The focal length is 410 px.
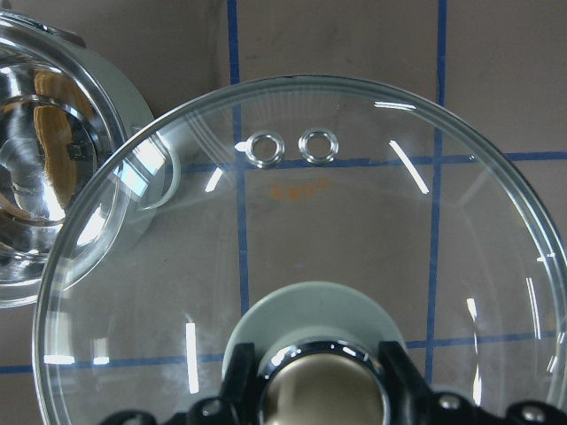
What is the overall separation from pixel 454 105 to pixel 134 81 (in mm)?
367

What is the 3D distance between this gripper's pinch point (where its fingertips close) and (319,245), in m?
0.273

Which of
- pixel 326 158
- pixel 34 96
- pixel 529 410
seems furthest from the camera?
pixel 34 96

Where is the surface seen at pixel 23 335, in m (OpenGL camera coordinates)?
(-0.318, -0.151, -0.488)

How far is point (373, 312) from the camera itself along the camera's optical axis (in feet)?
0.499

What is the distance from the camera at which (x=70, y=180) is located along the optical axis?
1.395ft

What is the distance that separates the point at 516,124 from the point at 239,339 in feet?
1.546

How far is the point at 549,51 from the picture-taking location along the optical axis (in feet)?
1.566

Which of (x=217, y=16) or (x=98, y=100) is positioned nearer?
(x=98, y=100)

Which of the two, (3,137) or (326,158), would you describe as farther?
(3,137)

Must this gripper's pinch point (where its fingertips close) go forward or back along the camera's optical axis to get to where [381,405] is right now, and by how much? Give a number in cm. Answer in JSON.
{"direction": "back", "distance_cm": 3.5}

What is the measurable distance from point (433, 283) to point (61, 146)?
439 mm

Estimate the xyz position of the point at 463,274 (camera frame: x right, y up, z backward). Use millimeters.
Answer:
(193, -71, -453)

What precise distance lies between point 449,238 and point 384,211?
9.6cm

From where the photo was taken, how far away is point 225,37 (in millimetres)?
449

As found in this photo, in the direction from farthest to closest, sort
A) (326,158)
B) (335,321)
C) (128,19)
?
(128,19) > (326,158) > (335,321)

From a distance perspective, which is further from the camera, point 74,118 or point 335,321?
point 74,118

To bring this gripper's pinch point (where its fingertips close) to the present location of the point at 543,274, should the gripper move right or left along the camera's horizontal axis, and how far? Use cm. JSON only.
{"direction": "right", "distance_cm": 11.2}

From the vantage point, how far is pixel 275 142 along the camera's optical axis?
216 millimetres

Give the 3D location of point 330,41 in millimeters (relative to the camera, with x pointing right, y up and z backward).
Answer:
(46, 189, -458)

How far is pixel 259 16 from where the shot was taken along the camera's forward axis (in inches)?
17.63

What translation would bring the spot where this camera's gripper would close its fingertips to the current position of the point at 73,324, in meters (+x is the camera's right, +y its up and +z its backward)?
(-0.110, 0.007, -0.030)

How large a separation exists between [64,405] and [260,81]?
16.8 centimetres

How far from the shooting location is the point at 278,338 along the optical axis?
14.3 cm

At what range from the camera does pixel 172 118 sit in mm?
180

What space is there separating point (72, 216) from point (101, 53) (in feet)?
1.093

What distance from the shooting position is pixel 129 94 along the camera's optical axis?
0.387 m
